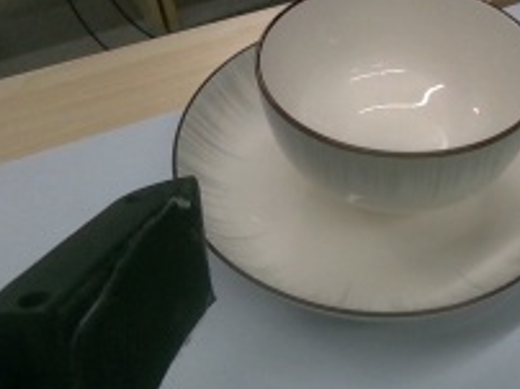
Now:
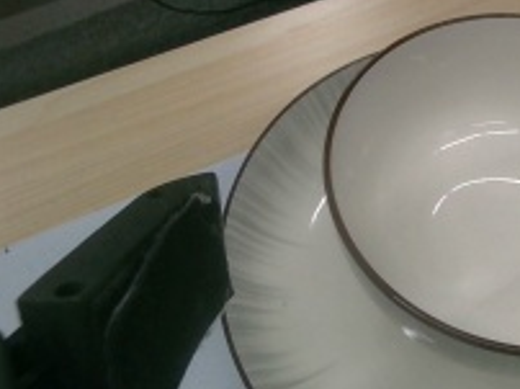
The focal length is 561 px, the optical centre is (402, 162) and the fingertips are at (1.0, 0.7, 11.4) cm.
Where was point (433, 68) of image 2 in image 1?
[338, 14]
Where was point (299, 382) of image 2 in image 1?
[241, 238]
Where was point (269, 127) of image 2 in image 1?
[217, 70]
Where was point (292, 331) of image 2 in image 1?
[235, 210]
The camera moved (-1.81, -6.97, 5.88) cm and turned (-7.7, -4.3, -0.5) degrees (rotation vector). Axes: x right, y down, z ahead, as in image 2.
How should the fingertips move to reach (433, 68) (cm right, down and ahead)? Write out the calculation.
Same point in image 1: (338, 14)
Lens distortion: small
Corrected for the turn = (338, 14) rotated by (7.7, 4.3, 0.5) degrees = (380, -69)
Parallax in y = -69 − 68 = -137 px
Pixels from centre = -69 − 162 = -231 px
Depth = (focal length × move down − pixels from centre × move ahead) / parallax = (561 × (-6.97) − (-231) × 5.88) / (-137) = (-3910.17 − (-1358.28)) / (-137) = -2551.89 / (-137) = 18.6 cm
Right of the camera = (x − centre x) × depth / focal length = (433 − 402) × 18.6 / 561 = 1.0 cm
Down from the camera = (y − centre y) × depth / focal length = (68 − 162) × 18.6 / 561 = -3.1 cm
Offset = (right, down, depth) − fingertips = (1.0, -3.1, 18.6) − (1.0, 0.7, 11.4) = (0.0, -3.8, 7.2) cm
Is that point where the fingertips would close? no
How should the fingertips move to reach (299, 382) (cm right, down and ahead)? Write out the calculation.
Same point in image 1: (241, 238)
Lens distortion: small
Corrected for the turn = (241, 238) rotated by (7.7, 4.3, 0.5) degrees = (287, 160)
Parallax in y = 160 − 382 = -222 px
Pixels from centre = 160 − 162 = -2 px
Depth = (focal length × move down − pixels from centre × move ahead) / parallax = (561 × (-6.97) − (-2) × 5.88) / (-222) = (-3910.17 − (-11.76)) / (-222) = -3898.41 / (-222) = 17.6 cm
Right of the camera = (x − centre x) × depth / focal length = (299 − 402) × 17.6 / 561 = -3.2 cm
Down from the camera = (y − centre y) × depth / focal length = (382 − 162) × 17.6 / 561 = 6.9 cm
Offset = (right, down, depth) − fingertips = (-3.2, 6.9, 17.6) − (1.0, 0.7, 11.4) = (-4.2, 6.2, 6.2) cm
Is that point where the fingertips would close? no
